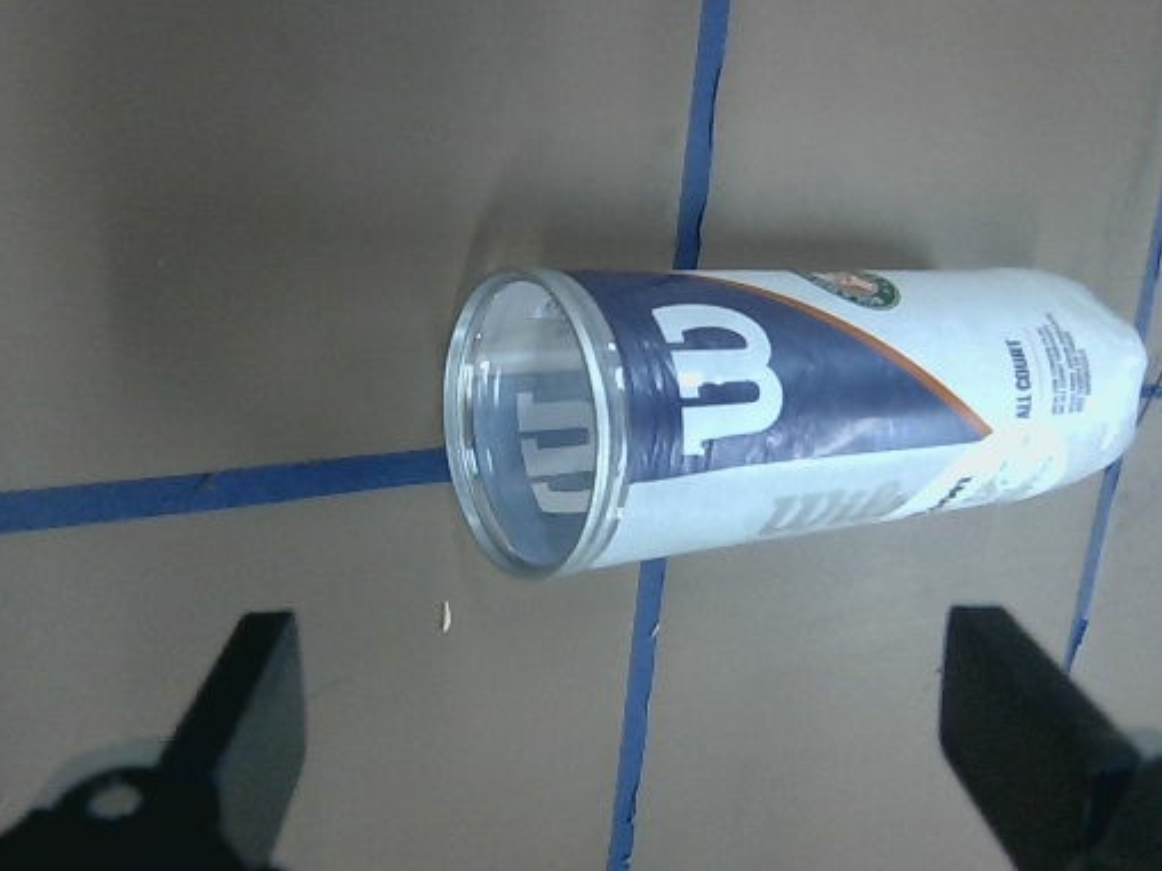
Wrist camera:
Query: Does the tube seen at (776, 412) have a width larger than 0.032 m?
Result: Yes
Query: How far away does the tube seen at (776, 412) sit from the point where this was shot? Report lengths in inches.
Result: 9.8 in
